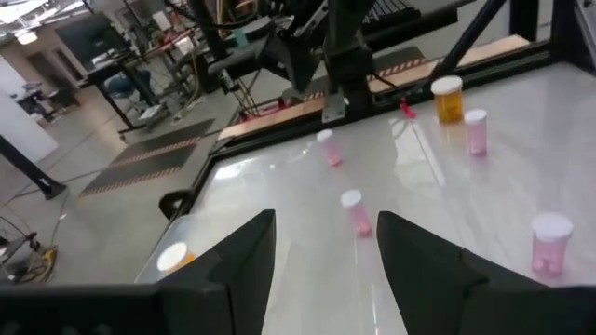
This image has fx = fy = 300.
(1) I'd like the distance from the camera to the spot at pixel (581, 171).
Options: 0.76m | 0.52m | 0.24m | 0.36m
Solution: 0.36m
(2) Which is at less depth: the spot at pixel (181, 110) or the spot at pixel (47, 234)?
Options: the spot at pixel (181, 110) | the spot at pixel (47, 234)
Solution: the spot at pixel (47, 234)
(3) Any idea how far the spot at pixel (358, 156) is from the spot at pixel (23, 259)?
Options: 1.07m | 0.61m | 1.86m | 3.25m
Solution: 3.25m
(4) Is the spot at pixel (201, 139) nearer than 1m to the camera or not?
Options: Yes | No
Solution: No
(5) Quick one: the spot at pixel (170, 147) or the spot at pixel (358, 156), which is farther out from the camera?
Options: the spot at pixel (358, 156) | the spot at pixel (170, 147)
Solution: the spot at pixel (170, 147)
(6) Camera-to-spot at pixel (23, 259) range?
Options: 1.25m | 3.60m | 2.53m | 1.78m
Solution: 2.53m
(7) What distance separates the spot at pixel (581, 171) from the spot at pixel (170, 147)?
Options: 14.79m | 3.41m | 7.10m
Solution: 3.41m
